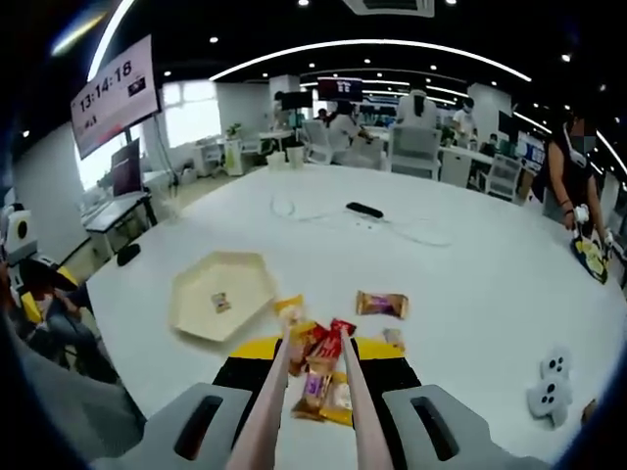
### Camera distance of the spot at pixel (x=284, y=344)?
0.090 m

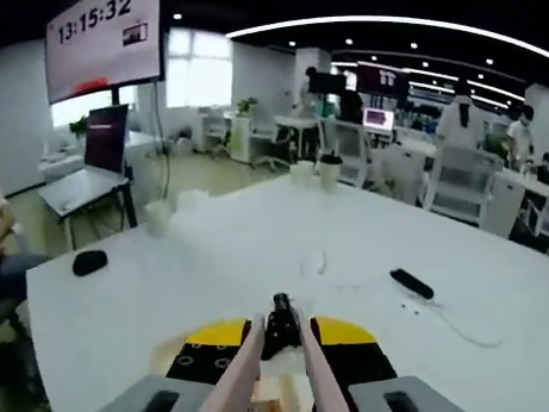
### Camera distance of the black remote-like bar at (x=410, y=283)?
0.476 m

